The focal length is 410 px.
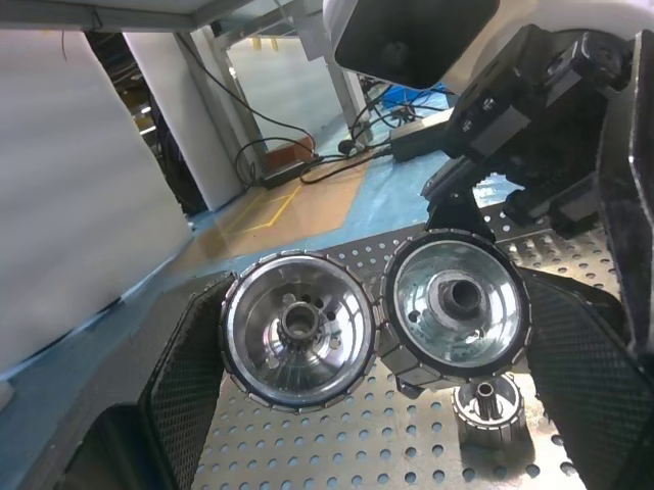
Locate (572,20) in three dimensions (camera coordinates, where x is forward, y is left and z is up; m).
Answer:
(0.114, -0.070, 0.065)

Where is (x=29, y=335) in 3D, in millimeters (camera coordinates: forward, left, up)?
(532, 400, -120)

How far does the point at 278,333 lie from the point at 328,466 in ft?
0.548

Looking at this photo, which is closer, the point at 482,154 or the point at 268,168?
the point at 482,154

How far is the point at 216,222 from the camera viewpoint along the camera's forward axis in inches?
34.02

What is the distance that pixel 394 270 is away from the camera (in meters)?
0.096

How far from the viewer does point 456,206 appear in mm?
149

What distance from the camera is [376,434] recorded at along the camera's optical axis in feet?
0.739

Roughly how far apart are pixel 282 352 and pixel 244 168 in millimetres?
988

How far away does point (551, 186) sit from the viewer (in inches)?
5.48

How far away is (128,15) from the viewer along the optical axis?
2.280ft

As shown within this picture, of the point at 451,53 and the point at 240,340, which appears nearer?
the point at 240,340

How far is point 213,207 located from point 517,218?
85.8 cm

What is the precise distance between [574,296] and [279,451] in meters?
0.218

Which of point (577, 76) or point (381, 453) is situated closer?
point (577, 76)

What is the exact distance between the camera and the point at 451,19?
124mm

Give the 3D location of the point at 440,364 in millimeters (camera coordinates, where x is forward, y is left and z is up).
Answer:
(86, -24, -26)

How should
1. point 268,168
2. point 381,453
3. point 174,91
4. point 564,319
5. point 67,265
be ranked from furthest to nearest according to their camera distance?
point 268,168, point 174,91, point 67,265, point 381,453, point 564,319

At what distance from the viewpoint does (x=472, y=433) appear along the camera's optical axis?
19.5 centimetres

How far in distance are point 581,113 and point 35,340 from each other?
0.653 m

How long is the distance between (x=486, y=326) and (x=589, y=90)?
0.073 metres

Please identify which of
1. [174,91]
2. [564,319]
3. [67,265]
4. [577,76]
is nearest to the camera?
[564,319]

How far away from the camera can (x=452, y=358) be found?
8.7 cm
